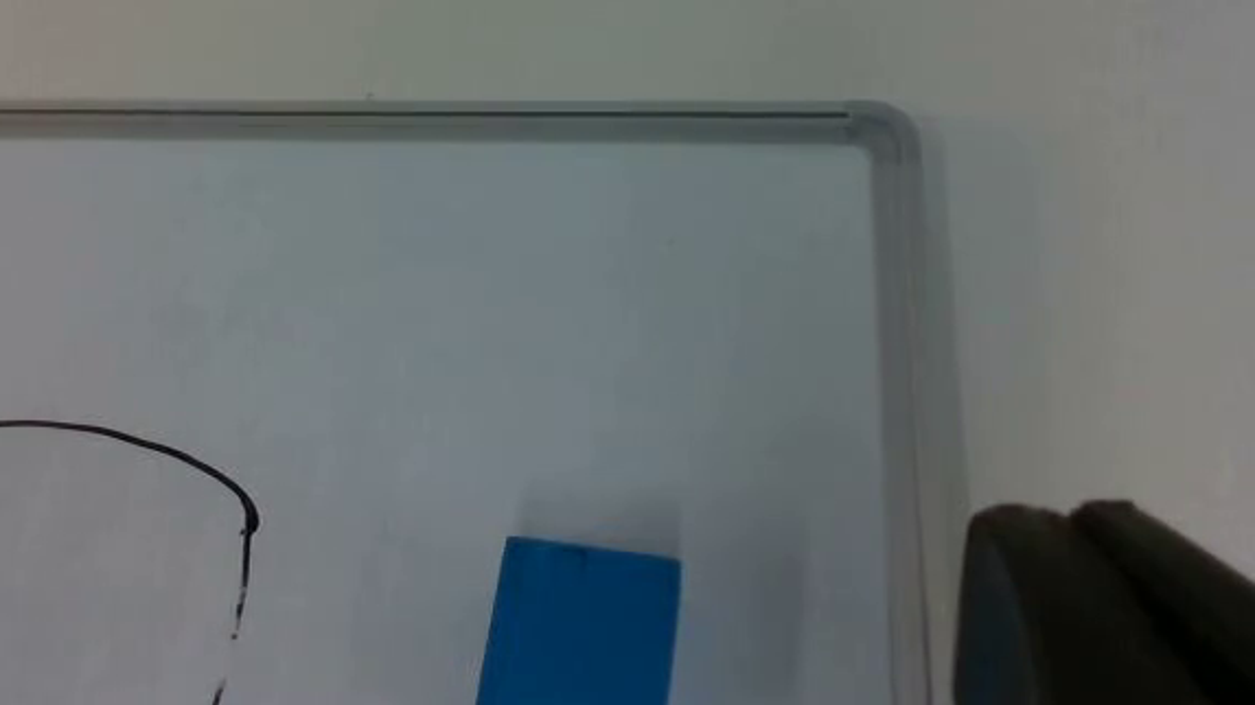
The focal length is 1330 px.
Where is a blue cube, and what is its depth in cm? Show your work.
Location: (577, 636)
Edges: (489, 630), (674, 653)
Span in the image = sqrt((674 - 489)^2 + (653 - 630)^2) = 186 px
Real span ≈ 4.9 cm
Depth = focal length * real span / span in the image = 1330 * 4.9 / 186 = 35.0 cm
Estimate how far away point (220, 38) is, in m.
0.533
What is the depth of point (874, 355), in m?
0.437
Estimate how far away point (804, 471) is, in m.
0.422
